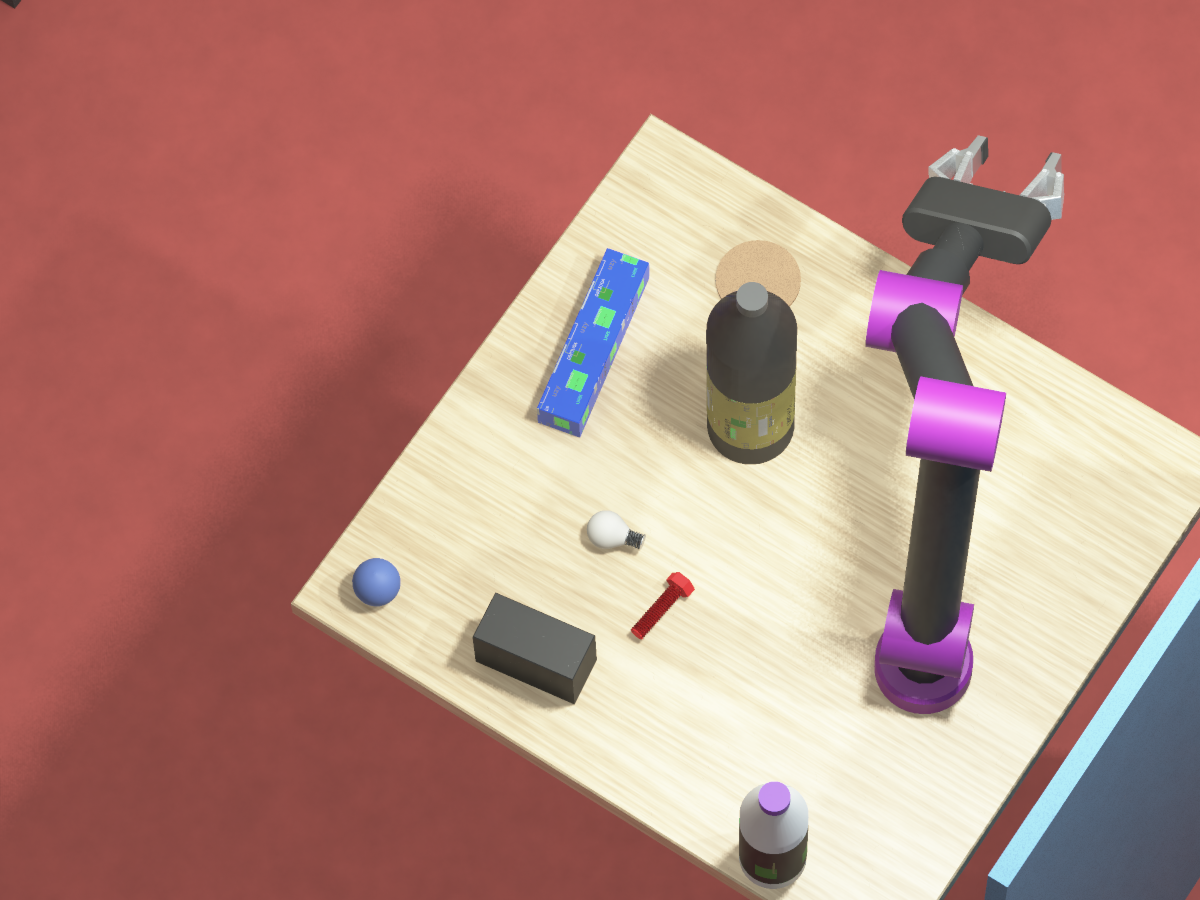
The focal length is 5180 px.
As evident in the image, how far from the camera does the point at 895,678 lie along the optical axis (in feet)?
16.575

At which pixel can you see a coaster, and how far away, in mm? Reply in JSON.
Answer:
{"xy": [759, 268], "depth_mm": 5259}

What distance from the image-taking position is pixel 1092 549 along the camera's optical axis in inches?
202.24

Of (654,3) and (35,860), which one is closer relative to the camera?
(35,860)

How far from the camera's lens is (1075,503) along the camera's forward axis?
5156 mm

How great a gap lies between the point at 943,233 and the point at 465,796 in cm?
129.0

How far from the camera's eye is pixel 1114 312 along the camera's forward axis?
619.3 centimetres

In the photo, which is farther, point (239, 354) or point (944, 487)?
point (239, 354)

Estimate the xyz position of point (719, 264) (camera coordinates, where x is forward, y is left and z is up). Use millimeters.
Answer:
(5262, -121, 189)

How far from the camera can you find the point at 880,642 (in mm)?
5068

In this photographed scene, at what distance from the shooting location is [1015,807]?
5.956 m

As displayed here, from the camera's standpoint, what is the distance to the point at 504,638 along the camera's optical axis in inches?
198.40

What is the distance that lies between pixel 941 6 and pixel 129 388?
1.103 meters

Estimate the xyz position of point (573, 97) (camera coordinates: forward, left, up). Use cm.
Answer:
(632.0, 3.2, 43.0)

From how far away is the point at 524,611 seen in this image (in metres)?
5.050

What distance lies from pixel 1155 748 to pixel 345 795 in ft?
4.494

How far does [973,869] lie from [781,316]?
46.26 inches

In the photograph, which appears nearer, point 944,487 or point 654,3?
point 944,487

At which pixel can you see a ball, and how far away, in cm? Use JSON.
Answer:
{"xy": [376, 582], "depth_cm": 509.1}
